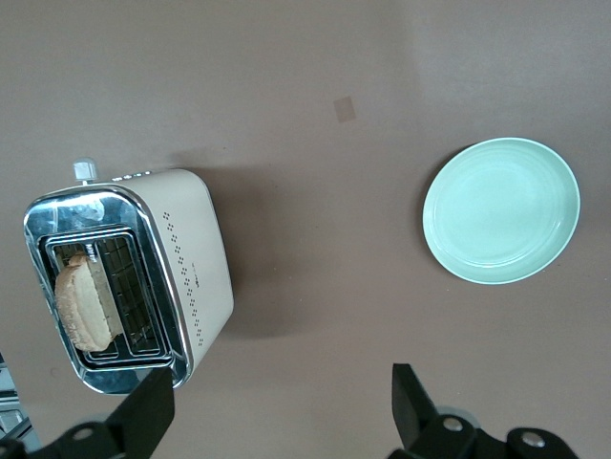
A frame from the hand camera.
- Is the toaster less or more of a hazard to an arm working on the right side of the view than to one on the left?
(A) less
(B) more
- (A) less
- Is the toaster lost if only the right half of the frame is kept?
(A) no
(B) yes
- (B) yes
